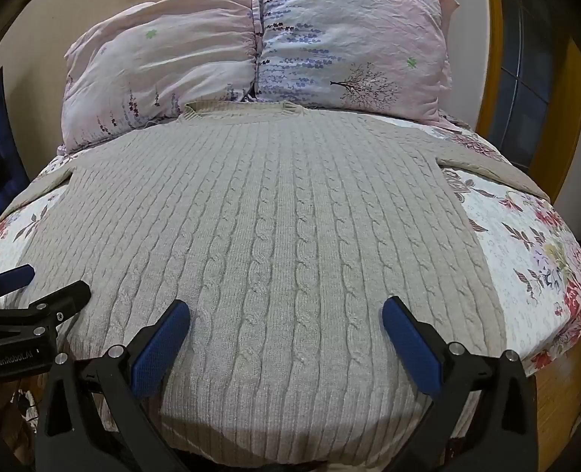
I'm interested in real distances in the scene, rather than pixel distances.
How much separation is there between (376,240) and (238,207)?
0.351ft

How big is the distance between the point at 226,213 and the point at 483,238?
0.22m

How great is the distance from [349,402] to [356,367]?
17 mm

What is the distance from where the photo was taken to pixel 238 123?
0.34 metres

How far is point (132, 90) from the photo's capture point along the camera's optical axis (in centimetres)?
31.4

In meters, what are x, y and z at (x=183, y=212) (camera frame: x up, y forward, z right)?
(0.020, 0.176, -0.088)

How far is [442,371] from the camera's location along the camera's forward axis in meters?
0.06

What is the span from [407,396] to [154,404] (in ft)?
0.39

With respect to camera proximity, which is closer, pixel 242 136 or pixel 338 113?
pixel 242 136

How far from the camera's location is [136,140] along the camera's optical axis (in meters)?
0.32

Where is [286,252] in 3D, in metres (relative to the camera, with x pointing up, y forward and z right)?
(-0.010, 0.143, -0.003)

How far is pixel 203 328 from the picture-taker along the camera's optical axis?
105 mm

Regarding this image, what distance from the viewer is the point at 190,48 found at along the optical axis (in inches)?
11.92

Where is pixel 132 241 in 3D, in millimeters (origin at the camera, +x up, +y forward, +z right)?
(-4, 149, -122)

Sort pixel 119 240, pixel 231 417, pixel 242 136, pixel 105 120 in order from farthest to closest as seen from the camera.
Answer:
pixel 105 120, pixel 242 136, pixel 119 240, pixel 231 417

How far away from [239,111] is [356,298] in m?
0.40

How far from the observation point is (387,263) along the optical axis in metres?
0.13

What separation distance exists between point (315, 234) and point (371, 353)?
3.38 inches

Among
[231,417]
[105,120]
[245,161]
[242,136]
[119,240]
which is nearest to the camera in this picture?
[231,417]

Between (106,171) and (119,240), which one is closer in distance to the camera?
(119,240)

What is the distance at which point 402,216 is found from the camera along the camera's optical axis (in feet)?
0.55

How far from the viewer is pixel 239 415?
7.5 cm

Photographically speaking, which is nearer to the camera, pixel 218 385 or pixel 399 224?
pixel 218 385
